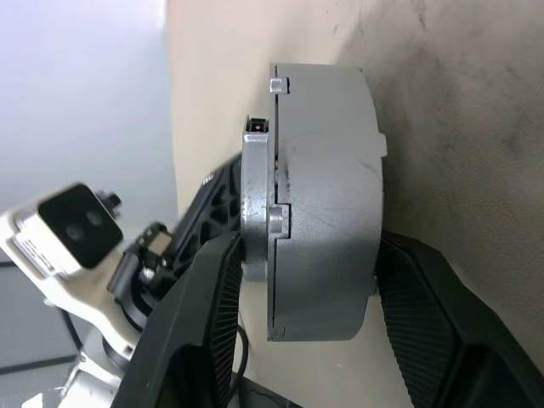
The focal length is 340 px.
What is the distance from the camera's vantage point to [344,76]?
97 mm

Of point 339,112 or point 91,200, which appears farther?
point 91,200

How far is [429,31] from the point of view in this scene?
0.10m

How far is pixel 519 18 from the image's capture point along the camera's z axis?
7.6 centimetres

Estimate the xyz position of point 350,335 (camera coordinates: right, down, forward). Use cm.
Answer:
(2.4, 3.7, 9.6)

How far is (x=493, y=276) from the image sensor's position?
0.09 metres

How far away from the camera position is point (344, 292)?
86 millimetres

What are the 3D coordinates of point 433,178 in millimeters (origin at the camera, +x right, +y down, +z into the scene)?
(49, -8, 100)

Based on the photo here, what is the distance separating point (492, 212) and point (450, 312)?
0.04 m

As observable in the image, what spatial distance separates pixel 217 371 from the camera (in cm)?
6.6

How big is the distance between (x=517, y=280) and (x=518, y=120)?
0.124 ft

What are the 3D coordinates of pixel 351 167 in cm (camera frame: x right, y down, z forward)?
(2.0, -0.9, 8.1)

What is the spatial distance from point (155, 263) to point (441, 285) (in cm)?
14.3

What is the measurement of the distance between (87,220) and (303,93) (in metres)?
0.13

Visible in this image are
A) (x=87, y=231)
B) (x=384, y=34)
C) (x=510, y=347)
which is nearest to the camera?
(x=510, y=347)

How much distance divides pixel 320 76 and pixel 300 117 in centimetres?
1.9

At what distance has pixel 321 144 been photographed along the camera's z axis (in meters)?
0.08

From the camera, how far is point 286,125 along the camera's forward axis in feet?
0.28

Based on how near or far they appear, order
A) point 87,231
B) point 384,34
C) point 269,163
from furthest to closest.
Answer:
1. point 87,231
2. point 384,34
3. point 269,163

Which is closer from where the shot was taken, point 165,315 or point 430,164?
point 165,315

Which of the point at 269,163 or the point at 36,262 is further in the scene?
the point at 36,262

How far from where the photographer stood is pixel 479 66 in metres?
0.09

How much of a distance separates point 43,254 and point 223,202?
90 millimetres
